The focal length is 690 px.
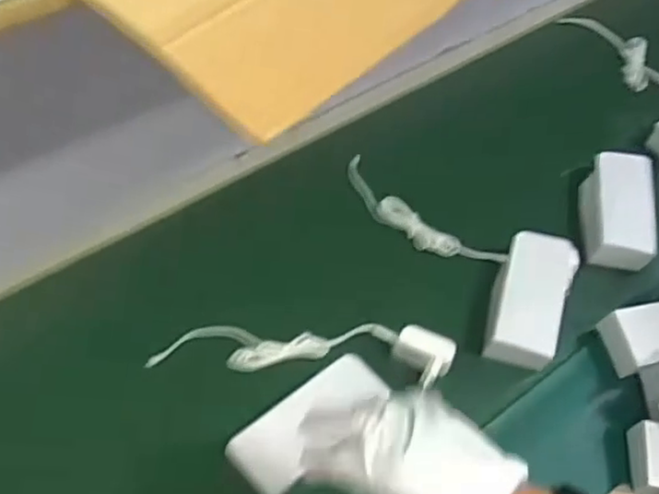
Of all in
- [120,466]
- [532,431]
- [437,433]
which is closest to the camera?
[437,433]

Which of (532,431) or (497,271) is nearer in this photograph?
(532,431)

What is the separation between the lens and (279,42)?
30.5cm

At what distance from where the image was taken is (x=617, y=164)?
2.656 ft

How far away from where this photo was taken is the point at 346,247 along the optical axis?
0.828 metres

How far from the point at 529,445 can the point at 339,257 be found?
12.04 inches

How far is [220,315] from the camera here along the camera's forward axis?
2.694ft

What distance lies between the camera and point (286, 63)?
0.301 metres

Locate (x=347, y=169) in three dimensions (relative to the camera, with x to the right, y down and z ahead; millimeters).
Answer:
(25, -94, 848)

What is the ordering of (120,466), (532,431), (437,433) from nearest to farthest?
1. (437,433)
2. (532,431)
3. (120,466)

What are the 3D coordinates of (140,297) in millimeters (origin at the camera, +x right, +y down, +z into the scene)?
(-213, 58, 807)

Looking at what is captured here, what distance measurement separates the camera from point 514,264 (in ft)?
2.414

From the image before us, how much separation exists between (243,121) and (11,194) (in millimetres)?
542

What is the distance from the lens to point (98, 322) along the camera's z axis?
793 millimetres

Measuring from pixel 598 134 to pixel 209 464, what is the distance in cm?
64.7

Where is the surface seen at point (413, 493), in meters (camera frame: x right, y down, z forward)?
(0.049, 0.142, 0.388)

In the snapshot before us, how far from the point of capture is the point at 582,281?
0.778 meters

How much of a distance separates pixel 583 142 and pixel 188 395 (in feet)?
1.965

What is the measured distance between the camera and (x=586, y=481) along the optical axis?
2.163 ft

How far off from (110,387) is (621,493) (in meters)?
0.550

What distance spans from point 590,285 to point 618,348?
0.106 m

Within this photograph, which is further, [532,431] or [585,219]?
[585,219]

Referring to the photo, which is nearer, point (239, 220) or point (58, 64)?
point (58, 64)
